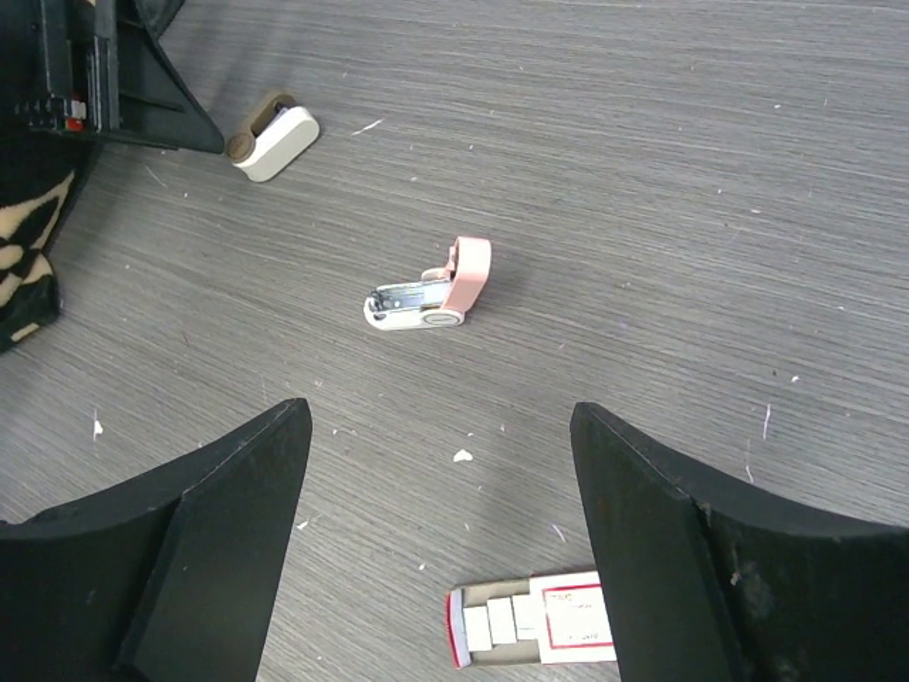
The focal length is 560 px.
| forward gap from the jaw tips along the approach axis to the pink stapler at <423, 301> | 15 cm. |
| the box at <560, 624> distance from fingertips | 17 cm. |
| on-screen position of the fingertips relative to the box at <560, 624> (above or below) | Above. |
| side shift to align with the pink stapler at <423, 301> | 1 cm to the left. |
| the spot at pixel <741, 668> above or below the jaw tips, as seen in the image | Below. |
